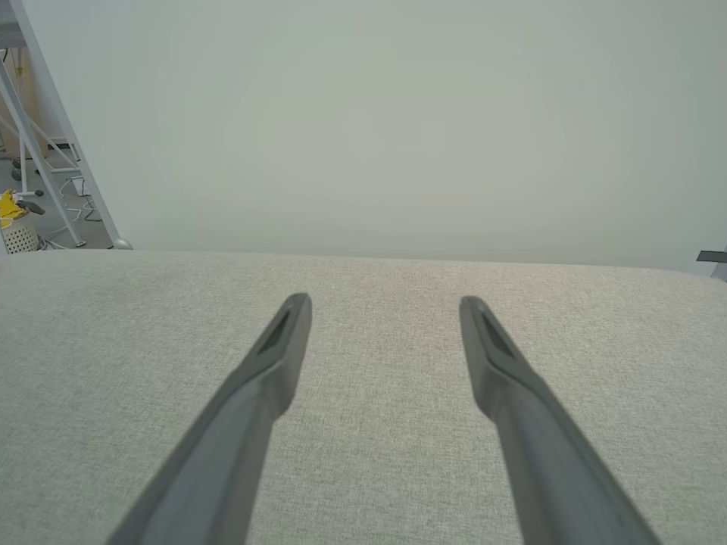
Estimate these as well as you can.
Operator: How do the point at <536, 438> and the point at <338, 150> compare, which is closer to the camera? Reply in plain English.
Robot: From the camera's viewpoint, the closer of the point at <536, 438> and the point at <338, 150> is the point at <536, 438>.
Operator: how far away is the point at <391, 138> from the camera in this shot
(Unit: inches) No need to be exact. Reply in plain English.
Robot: Looking through the camera, the point at <391, 138> is about 23 in away.
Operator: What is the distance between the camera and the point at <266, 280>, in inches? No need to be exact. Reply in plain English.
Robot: The camera's distance to the point at <266, 280> comes out to 17 in.
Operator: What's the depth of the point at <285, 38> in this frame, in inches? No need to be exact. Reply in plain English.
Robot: The point at <285, 38> sits 21 in from the camera.
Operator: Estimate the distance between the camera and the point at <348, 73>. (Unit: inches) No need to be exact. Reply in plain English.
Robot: The point at <348, 73> lies at roughly 22 in from the camera.
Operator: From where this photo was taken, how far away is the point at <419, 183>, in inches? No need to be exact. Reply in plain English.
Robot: The z-distance from the camera to the point at <419, 183> is 24 in.
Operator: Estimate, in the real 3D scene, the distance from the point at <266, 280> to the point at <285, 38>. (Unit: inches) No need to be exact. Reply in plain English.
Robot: Between the point at <266, 280> and the point at <285, 38>, the distance is 15 in.
